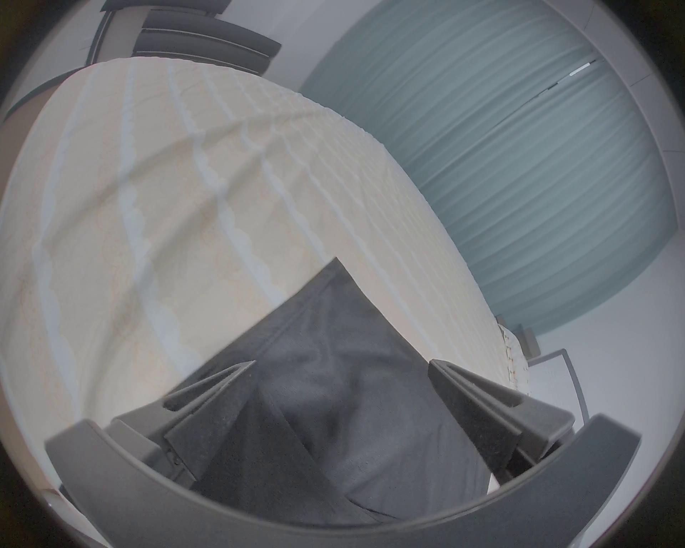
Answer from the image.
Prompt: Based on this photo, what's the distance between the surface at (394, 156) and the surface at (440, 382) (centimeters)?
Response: 163.7 cm.

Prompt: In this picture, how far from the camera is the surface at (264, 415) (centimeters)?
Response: 9.0 cm.

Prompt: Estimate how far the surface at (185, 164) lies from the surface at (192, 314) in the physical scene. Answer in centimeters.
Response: 14.1 cm.

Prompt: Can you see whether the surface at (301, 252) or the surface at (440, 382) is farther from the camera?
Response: The surface at (301, 252).

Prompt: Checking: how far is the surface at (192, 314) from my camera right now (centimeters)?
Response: 9.4 cm.

